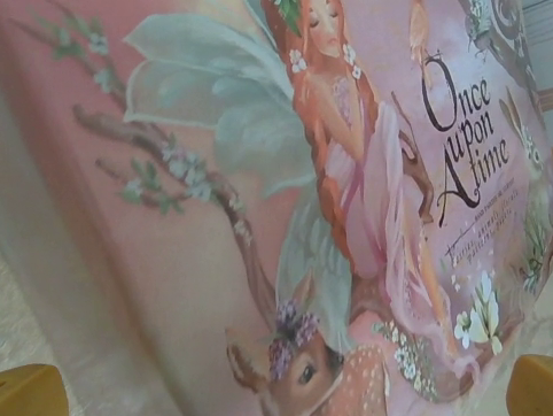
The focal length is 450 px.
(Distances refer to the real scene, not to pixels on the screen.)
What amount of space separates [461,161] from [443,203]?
0.02 m

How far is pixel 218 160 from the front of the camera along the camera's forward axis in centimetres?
8.8

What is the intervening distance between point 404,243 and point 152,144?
0.08 metres

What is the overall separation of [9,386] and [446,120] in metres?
0.15

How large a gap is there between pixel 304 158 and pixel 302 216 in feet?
0.05

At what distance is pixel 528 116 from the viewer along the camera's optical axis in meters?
0.22

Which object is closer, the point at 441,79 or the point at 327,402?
the point at 327,402

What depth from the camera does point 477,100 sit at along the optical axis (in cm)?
17.8

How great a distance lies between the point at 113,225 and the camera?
7.3 centimetres

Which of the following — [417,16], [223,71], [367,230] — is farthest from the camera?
[417,16]

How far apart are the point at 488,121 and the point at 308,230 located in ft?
0.39

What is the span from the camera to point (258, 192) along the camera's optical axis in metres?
0.10

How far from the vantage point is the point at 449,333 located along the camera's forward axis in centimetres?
14.6

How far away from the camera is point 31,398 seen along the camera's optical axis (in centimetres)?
8.3

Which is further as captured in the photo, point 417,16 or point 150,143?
point 417,16

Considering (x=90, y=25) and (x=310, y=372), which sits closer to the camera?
(x=90, y=25)

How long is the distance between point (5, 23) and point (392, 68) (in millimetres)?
105

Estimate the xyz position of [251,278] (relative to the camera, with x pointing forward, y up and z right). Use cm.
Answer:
(9.1, -1.4, -0.5)

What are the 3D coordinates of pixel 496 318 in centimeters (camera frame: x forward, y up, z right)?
(17.1, -4.3, 8.5)

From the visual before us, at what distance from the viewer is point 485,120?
18.2 centimetres

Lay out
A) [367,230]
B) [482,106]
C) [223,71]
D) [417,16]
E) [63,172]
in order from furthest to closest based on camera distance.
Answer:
[482,106] → [417,16] → [367,230] → [223,71] → [63,172]

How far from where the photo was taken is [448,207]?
153mm

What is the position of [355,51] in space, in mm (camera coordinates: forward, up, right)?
(123, 43, 22)
